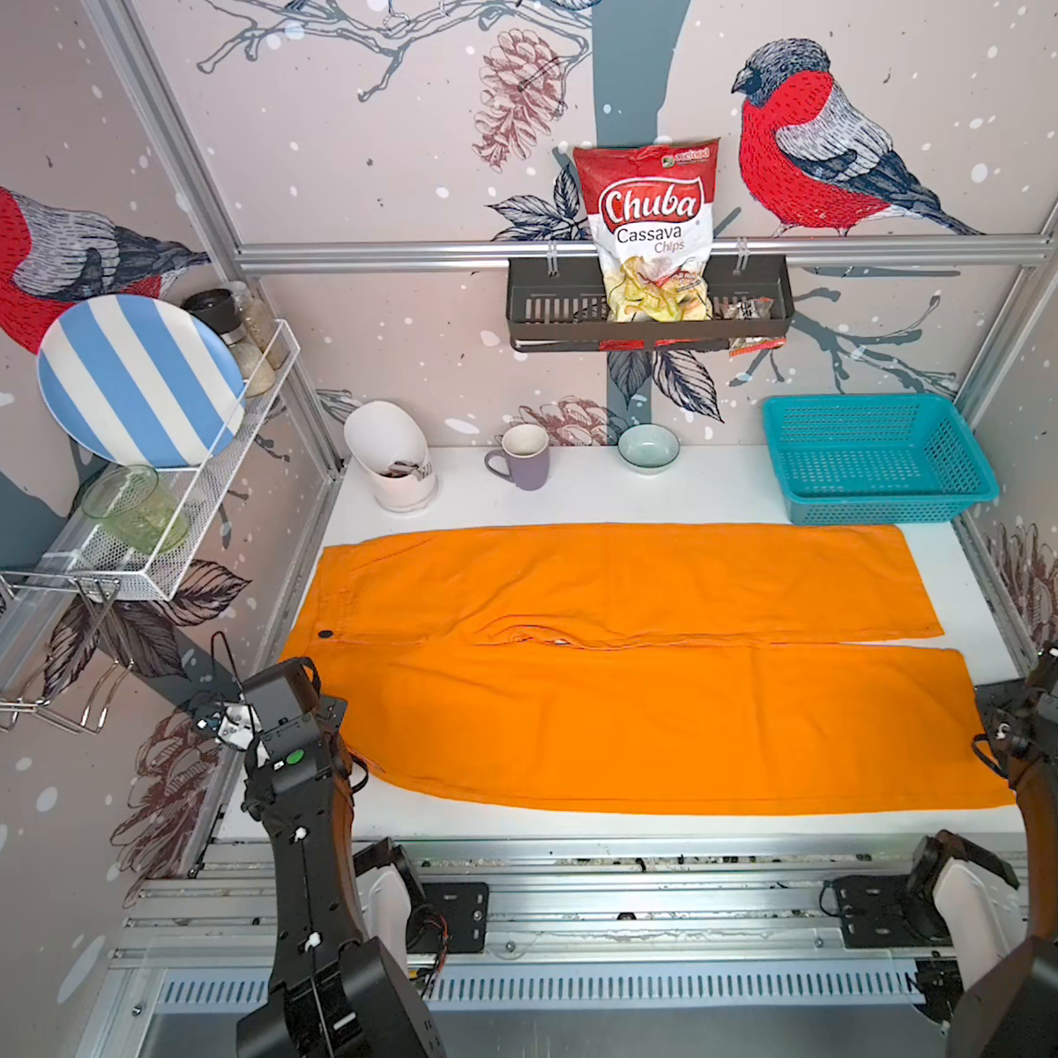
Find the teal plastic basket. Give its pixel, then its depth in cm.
(863, 458), 123.6 cm
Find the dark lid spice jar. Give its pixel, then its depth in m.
(218, 306), 0.805 m
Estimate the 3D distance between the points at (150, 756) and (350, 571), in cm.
36.0
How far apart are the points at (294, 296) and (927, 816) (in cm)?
120.1
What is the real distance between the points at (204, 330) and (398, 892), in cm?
68.6
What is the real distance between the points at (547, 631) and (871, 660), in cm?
48.6
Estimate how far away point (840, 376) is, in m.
1.183
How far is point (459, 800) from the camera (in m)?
0.831
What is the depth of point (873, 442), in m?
1.240
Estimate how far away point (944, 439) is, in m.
1.168
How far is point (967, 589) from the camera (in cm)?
104.5
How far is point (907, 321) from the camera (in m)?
1.092
